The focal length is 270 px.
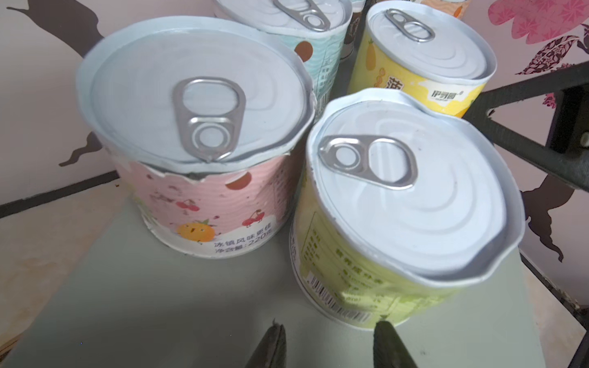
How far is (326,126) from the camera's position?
0.095 metres

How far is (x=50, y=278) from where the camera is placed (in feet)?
1.464

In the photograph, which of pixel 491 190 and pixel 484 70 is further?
pixel 484 70

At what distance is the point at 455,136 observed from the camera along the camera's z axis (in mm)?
101

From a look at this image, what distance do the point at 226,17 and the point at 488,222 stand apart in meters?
0.134

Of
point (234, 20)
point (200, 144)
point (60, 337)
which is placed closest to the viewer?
point (200, 144)

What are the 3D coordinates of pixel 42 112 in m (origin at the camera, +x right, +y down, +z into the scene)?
(-0.373, -0.099, 0.460)

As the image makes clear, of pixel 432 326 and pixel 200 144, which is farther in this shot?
pixel 432 326

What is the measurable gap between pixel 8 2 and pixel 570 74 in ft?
1.805

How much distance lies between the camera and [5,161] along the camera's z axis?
0.479 metres

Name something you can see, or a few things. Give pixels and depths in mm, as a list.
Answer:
- pink can (203, 142): 86 mm

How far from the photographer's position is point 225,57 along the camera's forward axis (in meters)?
0.108

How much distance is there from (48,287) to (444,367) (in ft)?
1.745

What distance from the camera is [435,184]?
0.285ft

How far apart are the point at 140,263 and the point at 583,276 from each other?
790 mm

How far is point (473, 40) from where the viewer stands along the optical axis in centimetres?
15.1

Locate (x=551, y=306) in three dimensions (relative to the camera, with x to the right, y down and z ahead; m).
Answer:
(0.517, 0.231, 0.489)

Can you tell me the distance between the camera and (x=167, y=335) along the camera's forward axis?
0.110 m
